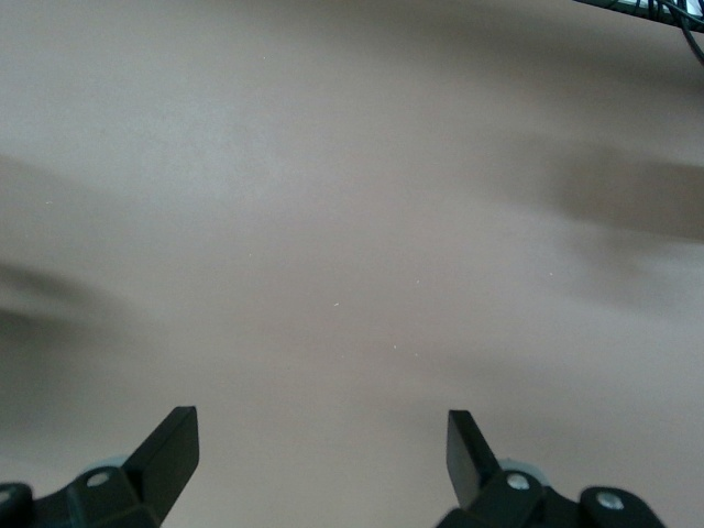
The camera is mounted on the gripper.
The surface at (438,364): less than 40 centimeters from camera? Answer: no
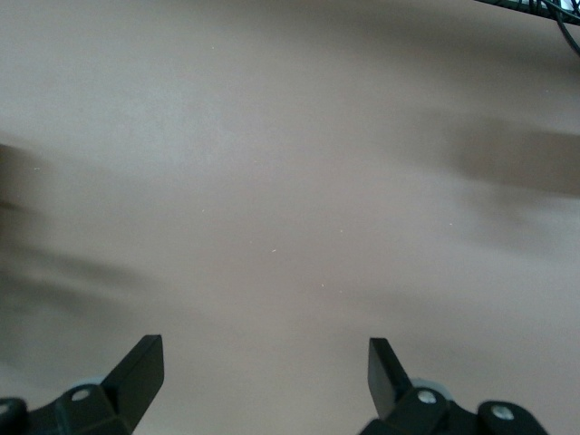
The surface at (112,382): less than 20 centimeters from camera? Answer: yes
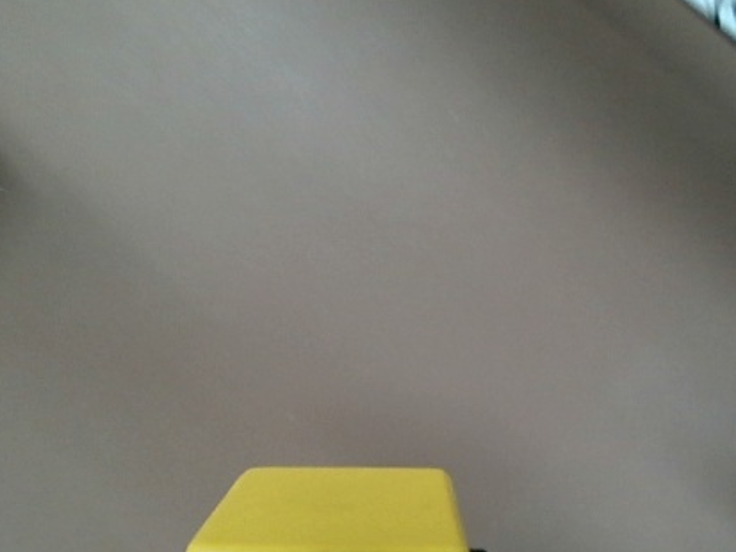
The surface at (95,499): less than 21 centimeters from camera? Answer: no
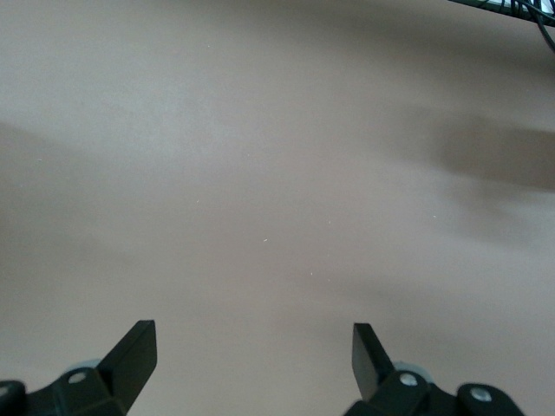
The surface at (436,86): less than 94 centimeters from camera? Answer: yes
